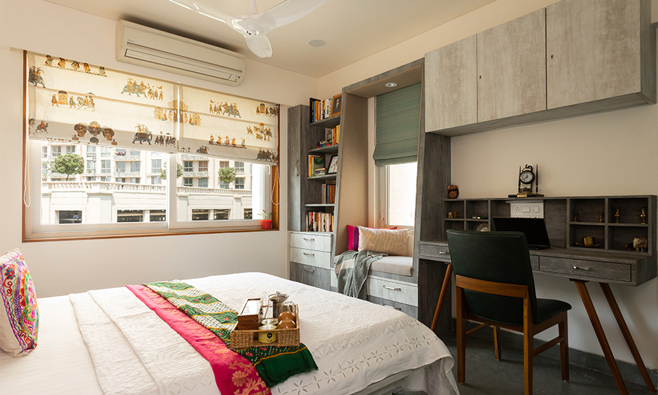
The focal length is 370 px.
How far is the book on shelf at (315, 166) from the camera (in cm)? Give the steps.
Endpoints: (312, 155), (312, 176)
Real size ≈ 26.0 cm
Size in the image = 176 − 155 = 21 px
Distance = focal length × real size / size in the image = 370 × 26.0 / 21 = 458.1 cm
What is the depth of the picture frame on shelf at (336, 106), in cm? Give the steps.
Endpoints: (337, 94), (335, 115)
Real size ≈ 24.3 cm
Size in the image = √((337 − 335)² + (115 − 94)²) = 21 px
Distance = focal length × real size / size in the image = 370 × 24.3 / 21 = 428.1 cm
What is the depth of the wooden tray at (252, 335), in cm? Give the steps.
Endpoints: (230, 332), (299, 329)
Real size ≈ 26.6 cm
Size in the image = √((299 − 230)² + (332 − 329)²) = 69 px
Distance = focal length × real size / size in the image = 370 × 26.6 / 69 = 142.6 cm
